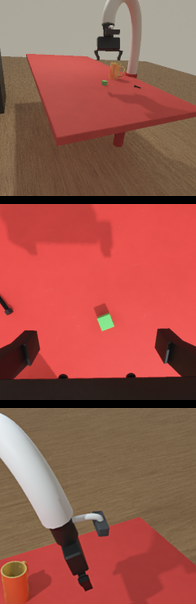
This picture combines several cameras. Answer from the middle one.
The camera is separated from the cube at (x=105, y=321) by 25 centimeters.
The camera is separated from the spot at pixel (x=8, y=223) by 28 centimeters.
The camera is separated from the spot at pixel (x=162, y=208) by 26 centimeters.
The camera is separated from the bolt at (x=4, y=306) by 27 centimeters.
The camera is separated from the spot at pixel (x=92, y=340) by 27 centimeters.
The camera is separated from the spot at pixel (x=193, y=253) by 26 centimeters.
